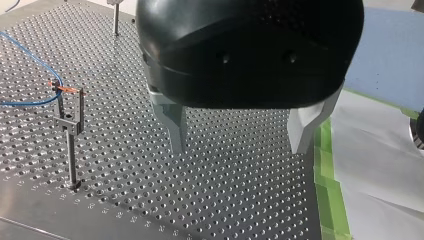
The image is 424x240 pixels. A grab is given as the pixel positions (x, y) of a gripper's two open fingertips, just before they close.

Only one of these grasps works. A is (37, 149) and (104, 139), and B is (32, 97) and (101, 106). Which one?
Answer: B

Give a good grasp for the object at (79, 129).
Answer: [[45, 109], [92, 107]]

